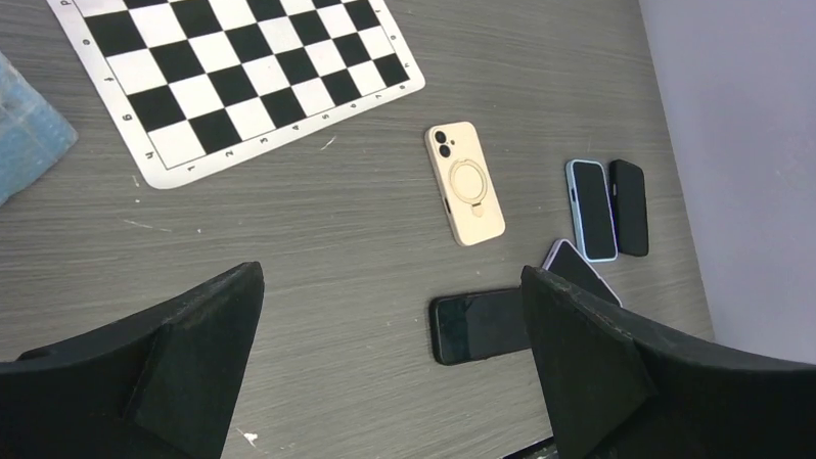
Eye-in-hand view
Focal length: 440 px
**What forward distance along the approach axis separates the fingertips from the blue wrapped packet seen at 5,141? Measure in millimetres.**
Around 144 millimetres

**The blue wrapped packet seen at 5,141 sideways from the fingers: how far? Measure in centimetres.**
Left 26 centimetres

